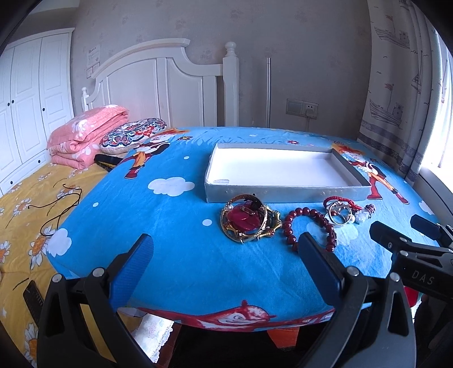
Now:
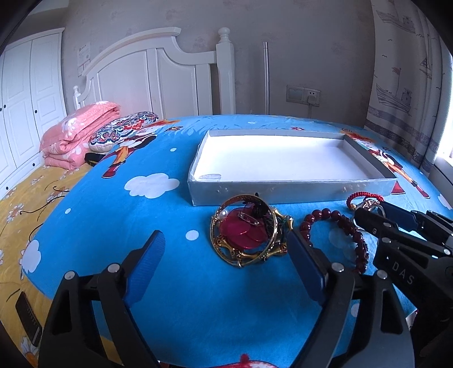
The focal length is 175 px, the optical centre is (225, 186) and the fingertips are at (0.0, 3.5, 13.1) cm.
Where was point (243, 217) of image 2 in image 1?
[244, 209]
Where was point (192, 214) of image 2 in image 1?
[207, 208]
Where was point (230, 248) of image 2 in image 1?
[234, 230]
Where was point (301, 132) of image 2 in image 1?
[294, 146]
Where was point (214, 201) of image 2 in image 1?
[223, 199]
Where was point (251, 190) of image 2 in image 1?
[250, 191]
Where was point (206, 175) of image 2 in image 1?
[218, 180]
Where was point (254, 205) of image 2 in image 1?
[252, 201]
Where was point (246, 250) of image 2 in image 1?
[245, 231]
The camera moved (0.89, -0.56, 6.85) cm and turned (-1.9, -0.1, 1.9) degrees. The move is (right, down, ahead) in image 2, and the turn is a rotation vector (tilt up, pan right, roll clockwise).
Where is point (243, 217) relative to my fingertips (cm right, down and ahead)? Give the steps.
Match in image 1: (244, 209)
Lens distortion: small
Corrected for the turn = (244, 209) rotated by (1.9, 0.1, -1.9) degrees = (245, 202)
Disparity in y = 202 - 217 = -15 px
Pixels from centre = 202 - 186 = 16 px
Depth = (focal length × move down - pixels from centre × move ahead) / disparity = (175 × (-0.56) - 16 × 6.85) / (-15) = (-98 - 109.6) / (-15) = -207.6 / (-15) = 13.8 cm
Right of the camera = (x - centre x) × depth / focal length = (243 - 225) × 13.8 / 175 = 1.4 cm
Down from the camera = (y - centre y) × depth / focal length = (217 - 186) × 13.8 / 175 = 2.4 cm
From the fingertips = (right, down, depth) - fingertips = (1.4, 2.4, 13.8) - (0.0, 3.5, 13.1) = (1.4, -1.1, 0.7) cm
Would the fingertips close on that exact spot? maybe
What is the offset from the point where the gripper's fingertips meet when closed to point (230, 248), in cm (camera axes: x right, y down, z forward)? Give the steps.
Match in image 1: (234, 230)
Lens distortion: small
Corrected for the turn = (234, 230) rotated by (1.9, 0.1, -1.9) degrees = (236, 224)
Disparity in y = 224 - 248 = -24 px
Pixels from centre = 224 - 186 = 38 px
Depth = (focal length × move down - pixels from centre × move ahead) / disparity = (175 × (-0.56) - 38 × 6.85) / (-24) = (-98 - 260.3) / (-24) = -358.3 / (-24) = 14.9 cm
Right of the camera ≈ 0.4 cm
Down from the camera ≈ 5.5 cm
From the fingertips = (right, down, depth) - fingertips = (0.4, 5.5, 14.9) - (0.0, 3.5, 13.1) = (0.4, 2.0, 1.8) cm
Would the fingertips close on that exact spot? no
